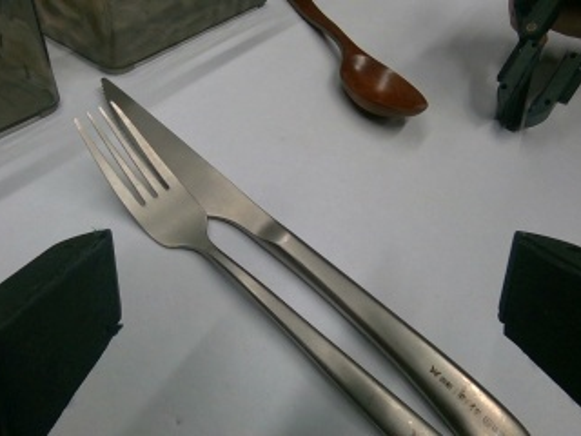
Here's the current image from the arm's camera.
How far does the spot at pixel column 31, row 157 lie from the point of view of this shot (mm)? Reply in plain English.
The z-distance from the camera to the spot at pixel column 31, row 157 is 162 mm.
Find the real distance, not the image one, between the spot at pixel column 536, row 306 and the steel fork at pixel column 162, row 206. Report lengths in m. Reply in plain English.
In the real scene, the spot at pixel column 536, row 306 and the steel fork at pixel column 162, row 206 are separated by 0.129 m, point to point.
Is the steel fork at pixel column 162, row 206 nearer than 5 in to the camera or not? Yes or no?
no
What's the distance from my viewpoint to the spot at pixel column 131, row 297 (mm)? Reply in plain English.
Along the camera's viewing axis, the spot at pixel column 131, row 297 is 132 mm out.
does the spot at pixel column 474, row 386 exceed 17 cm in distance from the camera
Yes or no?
no
